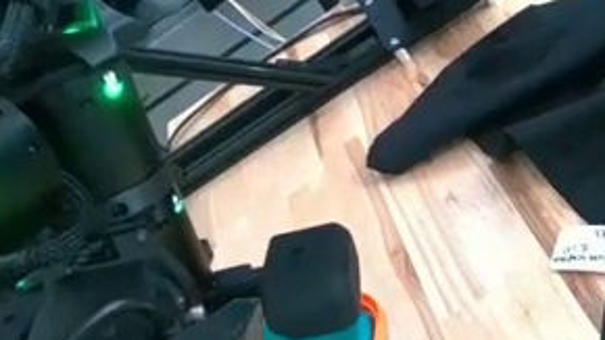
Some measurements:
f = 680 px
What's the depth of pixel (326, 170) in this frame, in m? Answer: Looks like 0.661m.
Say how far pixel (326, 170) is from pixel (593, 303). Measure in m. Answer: Best guess: 0.314m.
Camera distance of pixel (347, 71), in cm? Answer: 73.2cm, roughly.
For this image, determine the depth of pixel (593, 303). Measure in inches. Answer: 15.8in.
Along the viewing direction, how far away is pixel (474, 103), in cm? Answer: Approximately 55.2cm.
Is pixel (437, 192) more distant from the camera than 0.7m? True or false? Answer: false
